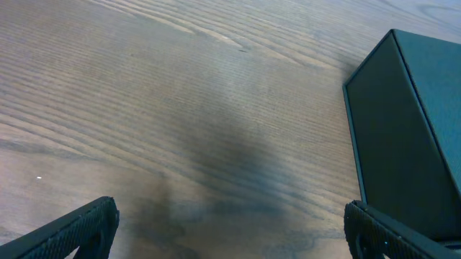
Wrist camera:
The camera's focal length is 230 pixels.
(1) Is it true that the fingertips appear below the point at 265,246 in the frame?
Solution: No.
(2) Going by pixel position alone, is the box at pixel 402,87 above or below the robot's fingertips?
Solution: Above.
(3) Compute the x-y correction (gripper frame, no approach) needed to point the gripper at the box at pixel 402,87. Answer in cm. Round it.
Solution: Right 14 cm; up 2 cm.
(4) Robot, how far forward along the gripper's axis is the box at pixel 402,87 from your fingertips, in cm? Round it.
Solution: 11 cm.
